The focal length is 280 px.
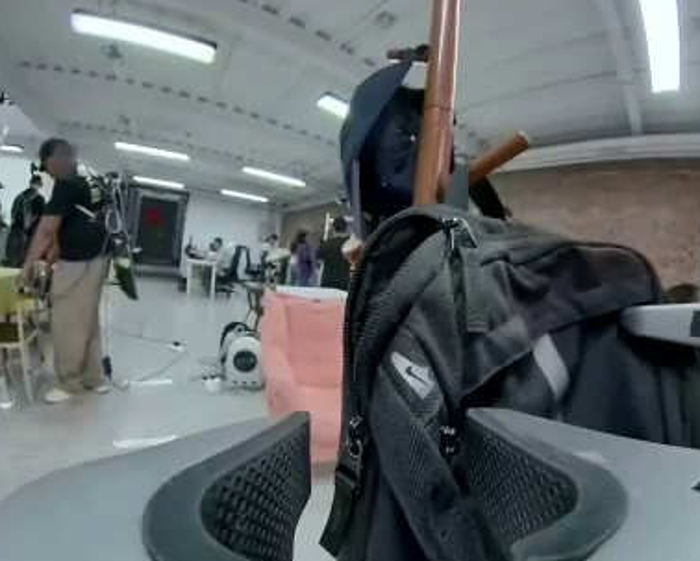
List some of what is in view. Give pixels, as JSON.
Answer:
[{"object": "backpack", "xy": [436, 434]}]

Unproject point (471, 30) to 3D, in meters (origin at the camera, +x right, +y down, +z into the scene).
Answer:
(0.836, -1.869, 1.538)

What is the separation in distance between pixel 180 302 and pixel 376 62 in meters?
4.655

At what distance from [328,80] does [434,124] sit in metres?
3.008

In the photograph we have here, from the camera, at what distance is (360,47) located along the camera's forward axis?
1.994 metres

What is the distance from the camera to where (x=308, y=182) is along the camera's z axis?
5.302 metres

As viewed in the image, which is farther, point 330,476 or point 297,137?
point 297,137

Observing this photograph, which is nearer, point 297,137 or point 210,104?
point 210,104

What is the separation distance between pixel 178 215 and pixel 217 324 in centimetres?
388.3

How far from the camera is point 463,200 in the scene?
215 mm

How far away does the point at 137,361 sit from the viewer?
2208mm

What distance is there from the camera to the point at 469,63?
1908 mm

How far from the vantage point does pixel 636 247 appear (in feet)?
6.400

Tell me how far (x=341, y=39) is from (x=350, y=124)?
97.72 inches

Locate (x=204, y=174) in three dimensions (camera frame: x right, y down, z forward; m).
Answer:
(-3.078, -2.179, 5.469)

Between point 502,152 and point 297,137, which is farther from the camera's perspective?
point 297,137

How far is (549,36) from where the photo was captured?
1319 mm

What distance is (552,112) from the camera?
7.102 ft
